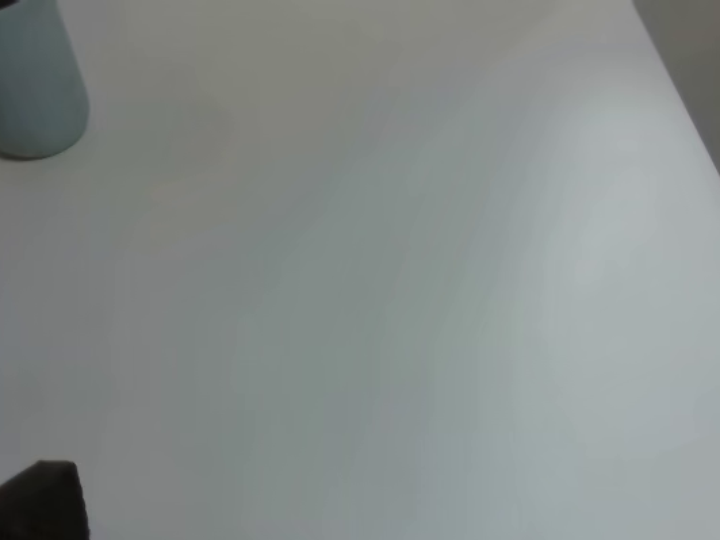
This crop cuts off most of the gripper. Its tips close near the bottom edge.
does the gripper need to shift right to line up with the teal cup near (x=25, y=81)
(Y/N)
N
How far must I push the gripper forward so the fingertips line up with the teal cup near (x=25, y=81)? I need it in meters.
0.310 m
